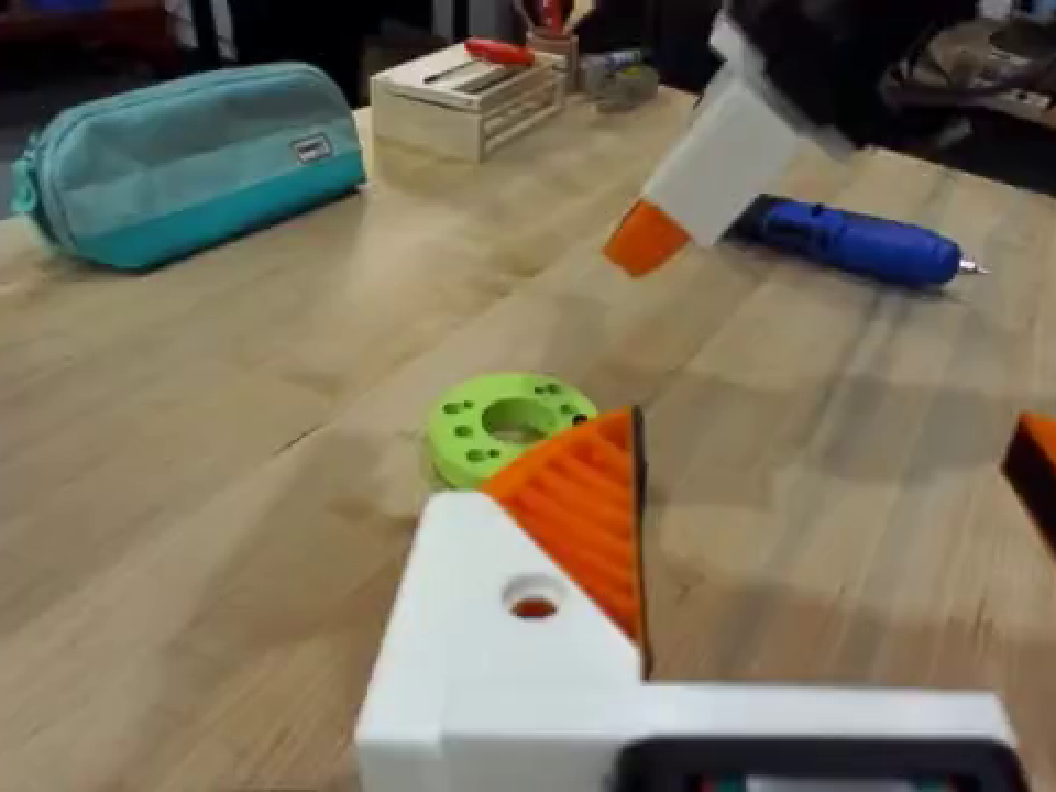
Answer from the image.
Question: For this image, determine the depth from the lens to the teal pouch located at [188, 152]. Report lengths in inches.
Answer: Close to 20.3 in.

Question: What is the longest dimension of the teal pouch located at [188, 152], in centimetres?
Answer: 22.5 cm.

